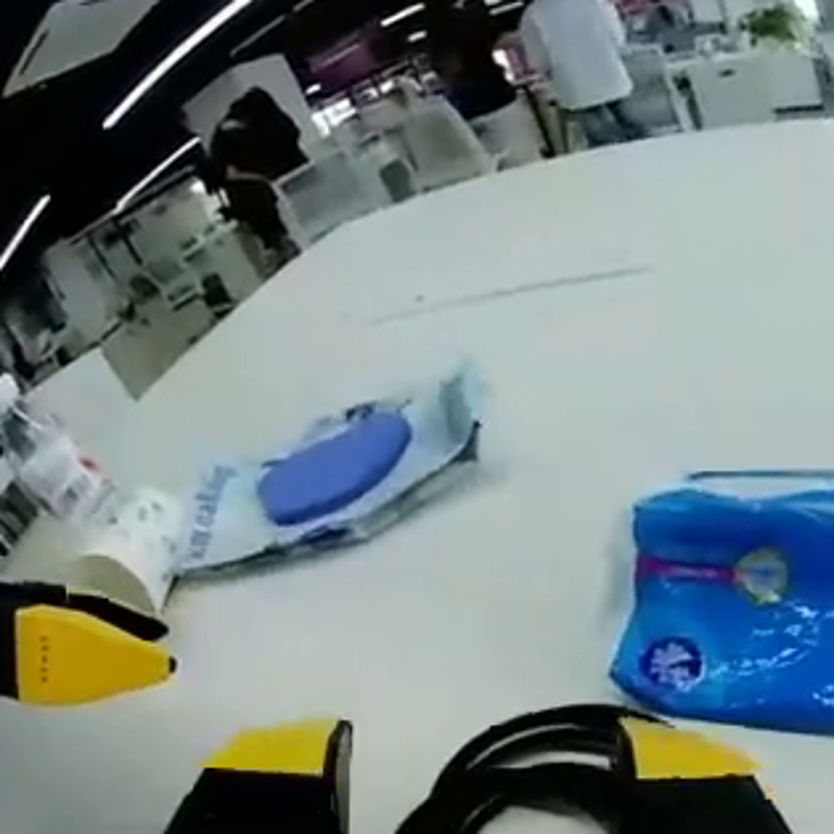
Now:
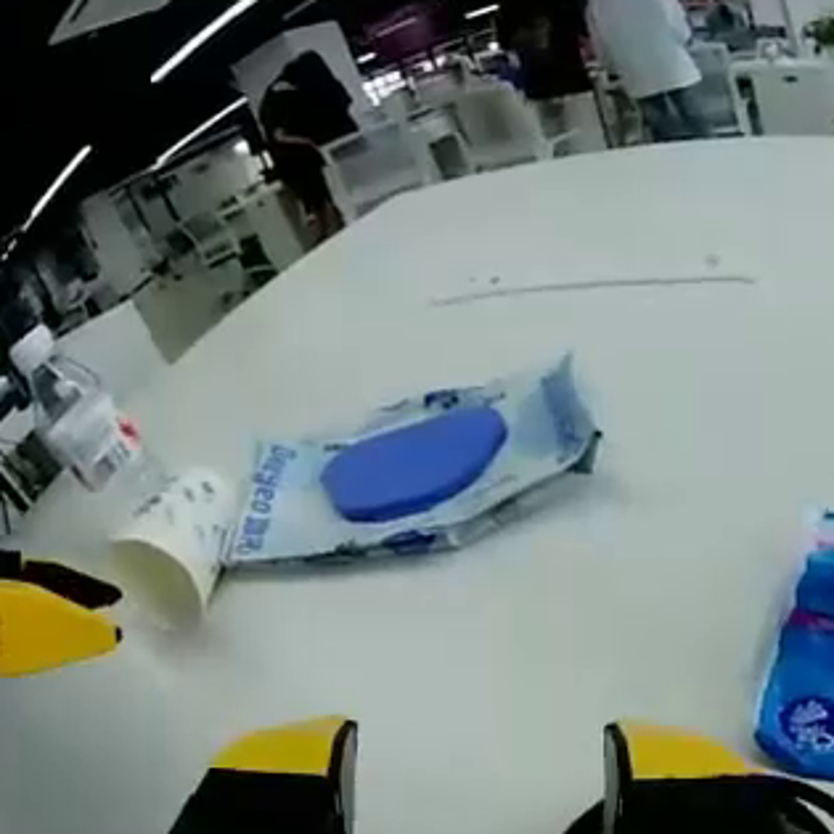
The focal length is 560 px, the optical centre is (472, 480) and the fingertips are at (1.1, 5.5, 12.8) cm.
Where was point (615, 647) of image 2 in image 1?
[494, 615]
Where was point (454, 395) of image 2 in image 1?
[370, 407]
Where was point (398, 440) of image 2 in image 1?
[321, 451]
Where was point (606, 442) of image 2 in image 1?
[487, 432]
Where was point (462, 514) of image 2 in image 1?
[368, 509]
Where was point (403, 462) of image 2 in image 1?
[323, 468]
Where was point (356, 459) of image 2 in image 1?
[284, 471]
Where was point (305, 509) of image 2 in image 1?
[242, 519]
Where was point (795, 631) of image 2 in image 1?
[649, 580]
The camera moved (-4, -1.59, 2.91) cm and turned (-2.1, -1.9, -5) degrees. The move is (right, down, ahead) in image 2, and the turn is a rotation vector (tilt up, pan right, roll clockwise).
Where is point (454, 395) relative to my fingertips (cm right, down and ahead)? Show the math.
Same point in image 1: (370, 407)
Lens distortion: small
Without the rotation = (370, 407) rotated by (2.1, 1.9, 5) degrees = (396, 379)
Shift in x = 396 − 454 = -58 px
Pixels from centre = 396 − 472 = -76 px
Depth = (focal length × move right − pixels from centre × move ahead) / shift = (560 × (-4) − (-76) × 2.91) / (-58) = (-2240 − (-221.16)) / (-58) = -2018.84 / (-58) = 34.8 cm
Right of the camera = (x − centre x) × depth / focal length = (454 − 472) × 34.8 / 560 = -1.1 cm
Down from the camera = (y − centre y) × depth / focal length = (395 − 480) × 34.8 / 560 = -5.3 cm
Offset = (right, down, depth) − fingertips = (-1.1, -5.3, 34.8) − (1.1, 5.5, 12.8) = (-2.2, -10.8, 22.0) cm
Is that point where the fingertips would close? no
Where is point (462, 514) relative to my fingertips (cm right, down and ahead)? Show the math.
Same point in image 1: (368, 509)
Lens distortion: small
Without the rotation = (368, 509) rotated by (2.1, 1.9, 5) degrees = (386, 480)
Shift in x = 386 − 462 = -76 px
Pixels from centre = 386 − 472 = -86 px
Depth = (focal length × move right − pixels from centre × move ahead) / shift = (560 × (-4) − (-86) × 2.91) / (-76) = (-2240 − (-250.26)) / (-76) = -1989.74 / (-76) = 26.2 cm
Right of the camera = (x − centre x) × depth / focal length = (462 − 472) × 26.2 / 560 = -0.5 cm
Down from the camera = (y − centre y) × depth / focal length = (514 − 480) × 26.2 / 560 = 1.6 cm
Offset = (right, down, depth) − fingertips = (-0.5, 1.6, 26.2) − (1.1, 5.5, 12.8) = (-1.6, -3.9, 13.4) cm
Is that point where the fingertips would close? no
